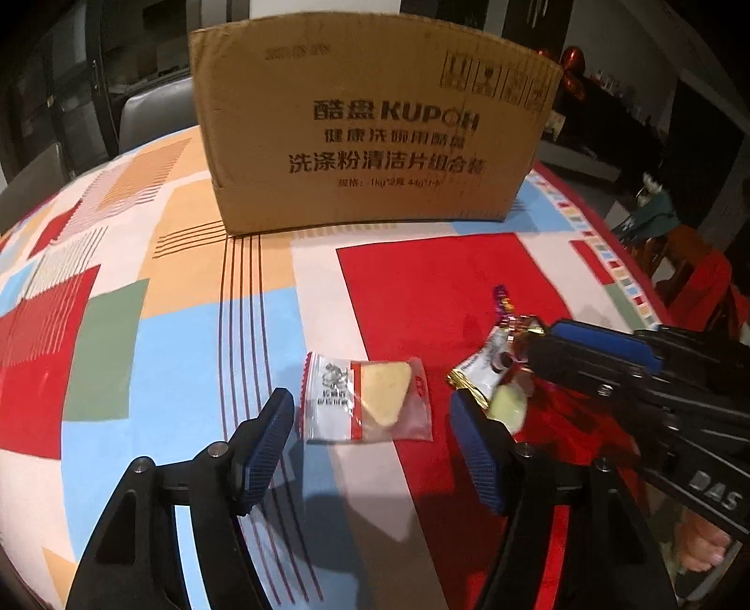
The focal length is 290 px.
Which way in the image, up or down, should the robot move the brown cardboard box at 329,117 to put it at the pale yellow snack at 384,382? down
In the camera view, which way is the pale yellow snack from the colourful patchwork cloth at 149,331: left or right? right
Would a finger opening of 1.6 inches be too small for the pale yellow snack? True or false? false
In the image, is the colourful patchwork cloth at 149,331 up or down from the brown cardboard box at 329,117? down
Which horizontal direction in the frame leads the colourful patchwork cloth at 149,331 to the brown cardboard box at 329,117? right
